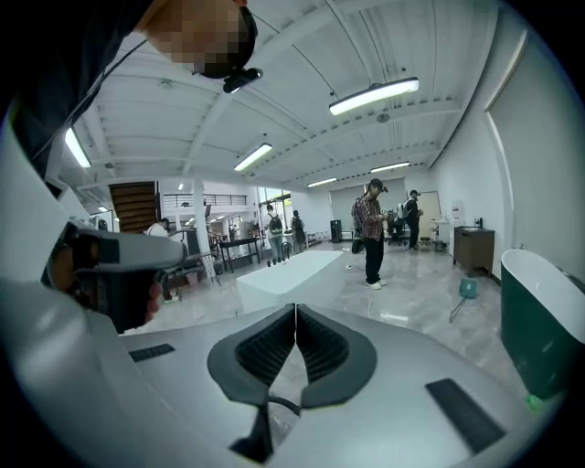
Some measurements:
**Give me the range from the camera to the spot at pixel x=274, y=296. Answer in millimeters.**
Somewhere near 1125 mm.

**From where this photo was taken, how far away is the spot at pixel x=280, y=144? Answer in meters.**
2.77 m or so.

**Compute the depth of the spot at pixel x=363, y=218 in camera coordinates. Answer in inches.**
It's 72 in away.

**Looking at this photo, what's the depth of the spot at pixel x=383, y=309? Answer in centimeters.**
I'd say 140 cm.

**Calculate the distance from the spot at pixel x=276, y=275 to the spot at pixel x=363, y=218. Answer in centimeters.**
They're about 141 cm apart.

